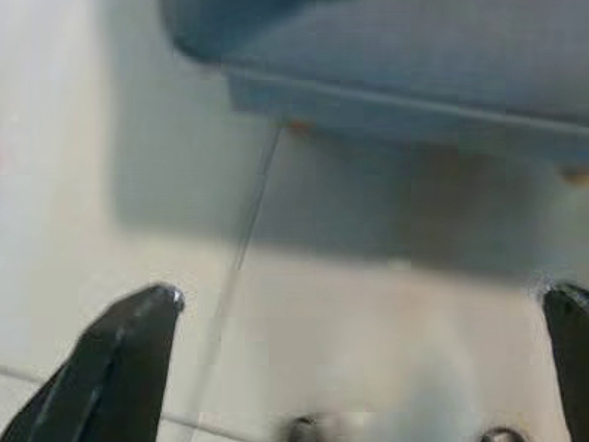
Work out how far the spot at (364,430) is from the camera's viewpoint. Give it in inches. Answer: about 26.0 inches
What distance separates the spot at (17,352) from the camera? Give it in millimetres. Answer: about 684 millimetres
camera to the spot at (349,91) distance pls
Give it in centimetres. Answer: about 41.3 centimetres
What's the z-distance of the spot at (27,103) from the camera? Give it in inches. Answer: about 28.9 inches
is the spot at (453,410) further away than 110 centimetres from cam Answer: no
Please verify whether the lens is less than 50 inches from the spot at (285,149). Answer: yes
